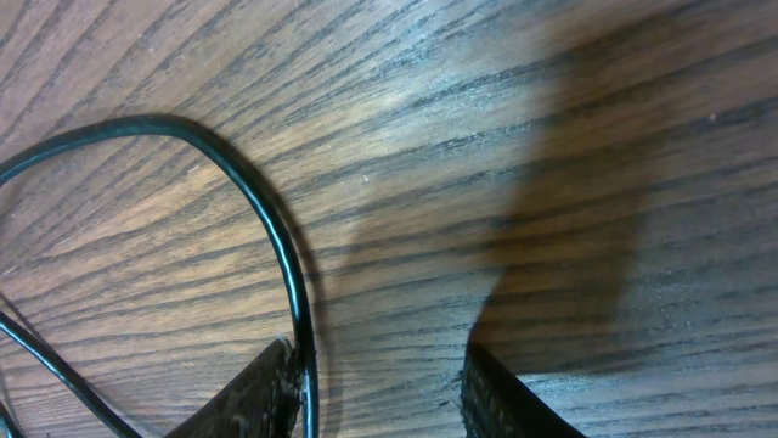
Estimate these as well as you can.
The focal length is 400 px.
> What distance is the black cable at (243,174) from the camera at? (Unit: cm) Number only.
9.8
